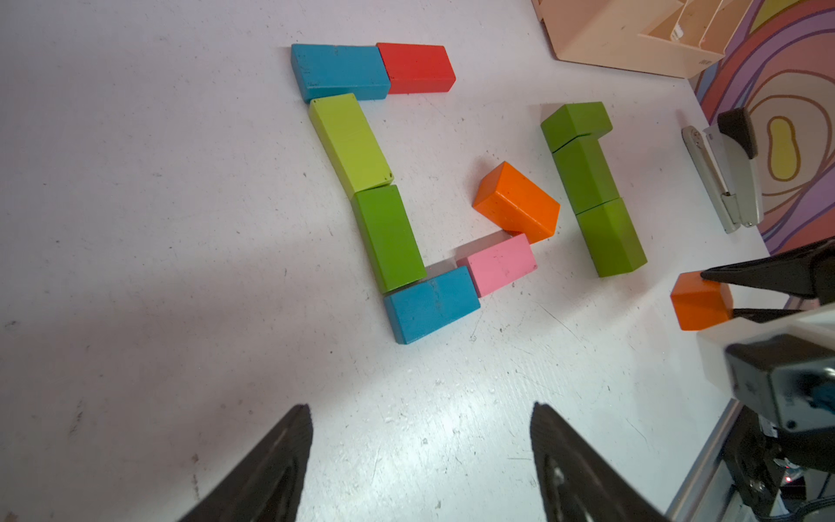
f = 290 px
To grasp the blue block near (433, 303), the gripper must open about 1.1 inches.
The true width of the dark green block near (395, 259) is 1.2 inches.
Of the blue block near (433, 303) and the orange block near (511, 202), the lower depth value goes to the blue block.
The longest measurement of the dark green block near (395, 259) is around 2.4 inches.
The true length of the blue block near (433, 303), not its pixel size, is 2.4 inches.
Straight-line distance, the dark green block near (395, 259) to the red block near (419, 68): 5.6 inches.
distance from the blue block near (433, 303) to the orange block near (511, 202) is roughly 3.6 inches
